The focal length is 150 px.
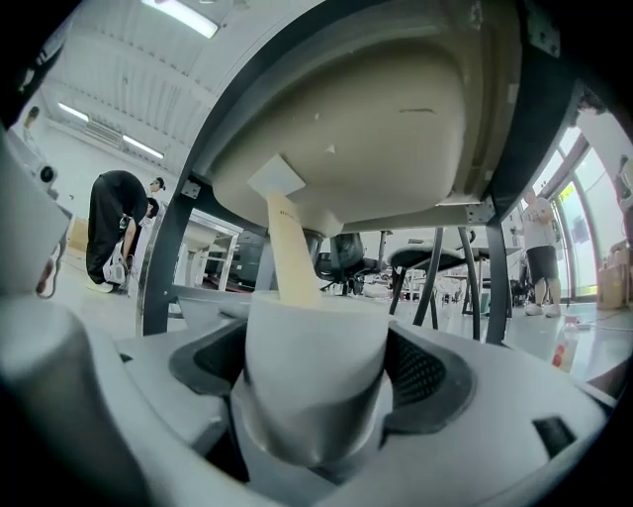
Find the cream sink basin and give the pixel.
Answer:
[377,109]

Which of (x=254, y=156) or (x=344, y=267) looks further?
(x=344, y=267)

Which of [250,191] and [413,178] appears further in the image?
[250,191]

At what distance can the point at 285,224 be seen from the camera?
0.134 metres

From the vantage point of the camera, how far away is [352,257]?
0.938 metres

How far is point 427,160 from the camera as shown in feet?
0.394

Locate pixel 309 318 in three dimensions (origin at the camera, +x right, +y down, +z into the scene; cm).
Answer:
(-0.3, 3.1, 6.4)

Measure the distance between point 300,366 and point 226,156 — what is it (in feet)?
0.863

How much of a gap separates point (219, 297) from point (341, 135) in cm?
48.2

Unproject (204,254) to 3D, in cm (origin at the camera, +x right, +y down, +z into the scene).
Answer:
(-107.0, 4.5, 122.8)

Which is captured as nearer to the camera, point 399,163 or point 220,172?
point 399,163

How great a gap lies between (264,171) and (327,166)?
8.4 cm

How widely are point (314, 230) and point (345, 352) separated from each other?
0.608 feet

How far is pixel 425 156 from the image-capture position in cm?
11.7

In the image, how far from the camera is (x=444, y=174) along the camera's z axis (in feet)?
0.427

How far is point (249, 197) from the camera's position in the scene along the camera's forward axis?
248mm

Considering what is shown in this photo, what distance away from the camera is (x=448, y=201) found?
26.7 cm

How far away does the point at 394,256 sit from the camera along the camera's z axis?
75.5cm
